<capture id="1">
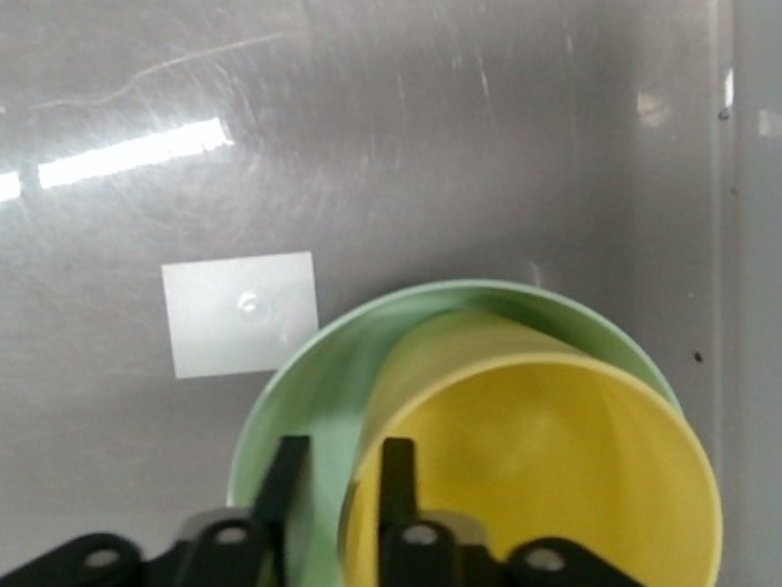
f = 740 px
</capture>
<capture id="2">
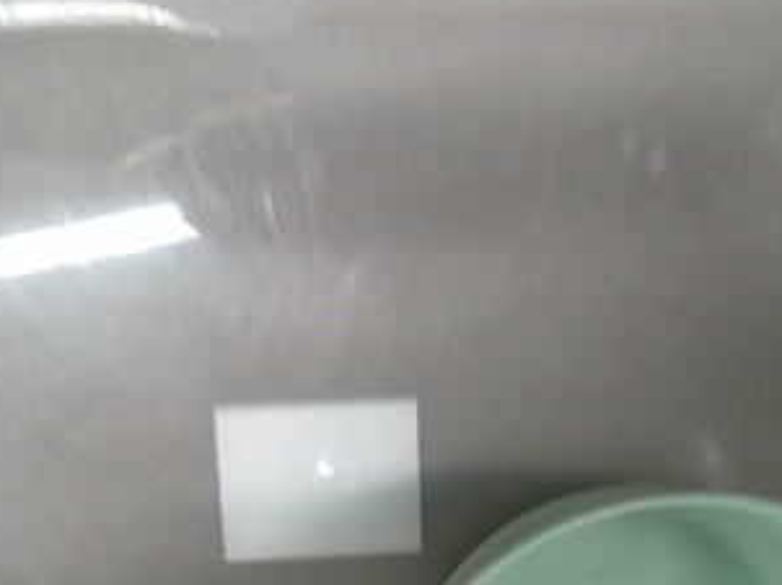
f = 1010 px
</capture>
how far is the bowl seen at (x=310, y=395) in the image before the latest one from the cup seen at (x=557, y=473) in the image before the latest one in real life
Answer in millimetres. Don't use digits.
seventy-four millimetres
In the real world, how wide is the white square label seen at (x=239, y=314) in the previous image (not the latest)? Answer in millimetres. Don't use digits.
forty-five millimetres
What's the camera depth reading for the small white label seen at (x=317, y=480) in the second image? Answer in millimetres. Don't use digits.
two hundred thirty-one millimetres
